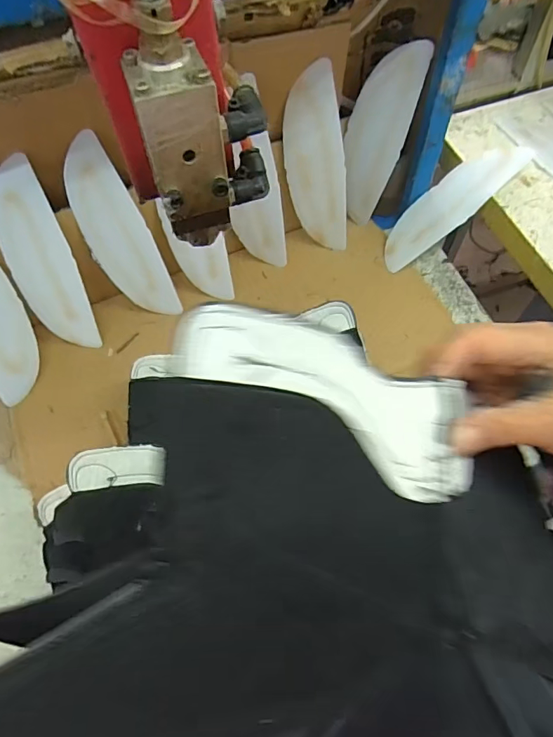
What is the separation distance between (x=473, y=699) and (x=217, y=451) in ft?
0.49

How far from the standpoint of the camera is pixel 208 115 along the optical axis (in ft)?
0.66

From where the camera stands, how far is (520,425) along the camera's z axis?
23.4cm

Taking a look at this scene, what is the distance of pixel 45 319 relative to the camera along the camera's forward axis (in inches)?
22.12

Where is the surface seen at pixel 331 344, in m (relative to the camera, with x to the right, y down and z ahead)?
(0.025, -0.011, 0.209)

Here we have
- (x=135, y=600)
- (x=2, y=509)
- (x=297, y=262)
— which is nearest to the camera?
(x=135, y=600)

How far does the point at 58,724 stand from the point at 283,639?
91 mm

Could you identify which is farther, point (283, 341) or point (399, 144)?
point (399, 144)

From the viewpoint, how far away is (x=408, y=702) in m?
0.20

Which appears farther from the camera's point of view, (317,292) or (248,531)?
(317,292)

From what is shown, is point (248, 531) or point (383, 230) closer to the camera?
point (248, 531)

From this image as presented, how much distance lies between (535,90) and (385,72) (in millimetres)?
314

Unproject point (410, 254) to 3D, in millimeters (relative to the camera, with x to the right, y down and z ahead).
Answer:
(178, -151, 614)

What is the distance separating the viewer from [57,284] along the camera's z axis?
549 millimetres

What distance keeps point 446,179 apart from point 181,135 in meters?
0.53

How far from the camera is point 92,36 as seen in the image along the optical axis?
193mm

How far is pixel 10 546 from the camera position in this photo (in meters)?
0.49

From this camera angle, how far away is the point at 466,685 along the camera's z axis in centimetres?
19.5

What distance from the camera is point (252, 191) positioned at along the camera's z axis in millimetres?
260

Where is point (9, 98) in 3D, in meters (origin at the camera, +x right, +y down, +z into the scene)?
(-0.254, -0.256, 0.439)

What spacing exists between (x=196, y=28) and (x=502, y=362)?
0.697 ft

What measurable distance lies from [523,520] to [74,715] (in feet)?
0.81

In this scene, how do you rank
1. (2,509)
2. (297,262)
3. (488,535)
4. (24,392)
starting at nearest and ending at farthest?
(488,535) < (2,509) < (24,392) < (297,262)
